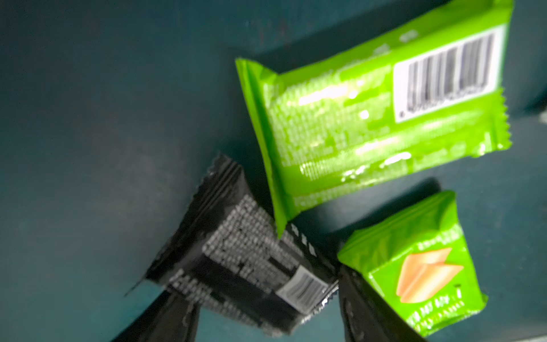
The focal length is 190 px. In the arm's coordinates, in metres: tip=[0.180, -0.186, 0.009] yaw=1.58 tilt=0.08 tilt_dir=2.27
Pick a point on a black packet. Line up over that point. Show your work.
Black packet: pixel (245, 266)
Spot straight below the gripper: (270, 273)
Error right in the image ~ -0.011 m
Error up in the image ~ 0.025 m
Image right, in the arm's axes = (cos(yaw), sin(yaw)) = (cos(1.58), sin(1.58)) = (-0.009, 1.000)
Image up, in the arm's axes = (-sin(yaw), cos(yaw)) = (-1.000, -0.009)
Move = error right * image right + error up * image up = -0.011 * (-0.009, 1.000) + 0.025 * (-1.000, -0.009) = (-0.025, -0.011) m
Goal = tip + move = (0.180, -0.186) + (-0.025, -0.011) = (0.155, -0.197) m
Length of the move = sqrt((-0.025)**2 + (-0.011)**2) = 0.027 m
Lined up before moving (within 0.02 m)? 0.027 >= 0.02, so no
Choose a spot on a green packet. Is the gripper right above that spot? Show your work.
Green packet: pixel (355, 118)
Spot straight below the gripper: (270, 273)
Error right in the image ~ 0.022 m
Error up in the image ~ 0.075 m
Image right, in the arm's axes = (cos(yaw), sin(yaw)) = (cos(1.58), sin(1.58)) = (-0.009, 1.000)
Image up, in the arm's axes = (-sin(yaw), cos(yaw)) = (-1.000, -0.009)
Move = error right * image right + error up * image up = 0.022 * (-0.009, 1.000) + 0.075 * (-1.000, -0.009) = (-0.075, 0.021) m
Goal = tip + move = (0.180, -0.186) + (-0.075, 0.021) = (0.105, -0.165) m
Length of the move = sqrt((-0.075)**2 + 0.021**2) = 0.078 m
Lined up (within 0.02 m)? 0.078 >= 0.02, so no
